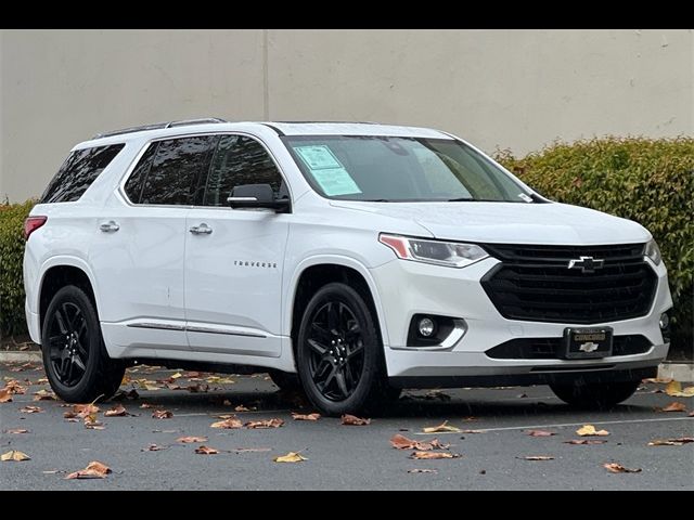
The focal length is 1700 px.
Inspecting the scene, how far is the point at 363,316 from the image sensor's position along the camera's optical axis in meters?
10.1

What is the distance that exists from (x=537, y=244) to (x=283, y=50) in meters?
9.06

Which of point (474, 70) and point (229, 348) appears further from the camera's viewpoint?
point (474, 70)

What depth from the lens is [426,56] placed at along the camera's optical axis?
693 inches

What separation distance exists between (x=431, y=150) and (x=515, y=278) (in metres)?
1.95

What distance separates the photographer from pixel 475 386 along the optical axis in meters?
10.1

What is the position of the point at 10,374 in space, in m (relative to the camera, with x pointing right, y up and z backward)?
(-3.18, -1.08, -16.03)

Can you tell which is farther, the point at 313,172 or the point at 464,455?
the point at 313,172

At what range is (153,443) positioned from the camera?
9.63 meters

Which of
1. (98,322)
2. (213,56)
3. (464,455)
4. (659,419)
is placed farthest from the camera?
(213,56)

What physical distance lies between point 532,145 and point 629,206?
360cm

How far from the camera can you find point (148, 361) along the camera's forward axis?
39.5ft

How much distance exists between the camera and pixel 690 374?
1295 cm

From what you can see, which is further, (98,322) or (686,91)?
(686,91)

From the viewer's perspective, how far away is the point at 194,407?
12.0 m

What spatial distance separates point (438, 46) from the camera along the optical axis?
17.5m

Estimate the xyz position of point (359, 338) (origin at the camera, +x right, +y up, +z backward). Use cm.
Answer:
(8, -47, -1021)

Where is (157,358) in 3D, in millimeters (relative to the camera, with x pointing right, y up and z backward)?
(-1327, -688, -11891)

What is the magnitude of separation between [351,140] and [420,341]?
6.48 ft

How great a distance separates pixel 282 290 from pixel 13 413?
2348mm

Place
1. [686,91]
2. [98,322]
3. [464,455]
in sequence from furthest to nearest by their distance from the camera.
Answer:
[686,91]
[98,322]
[464,455]

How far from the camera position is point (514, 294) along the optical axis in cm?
1001

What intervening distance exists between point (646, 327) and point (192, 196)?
3.26m
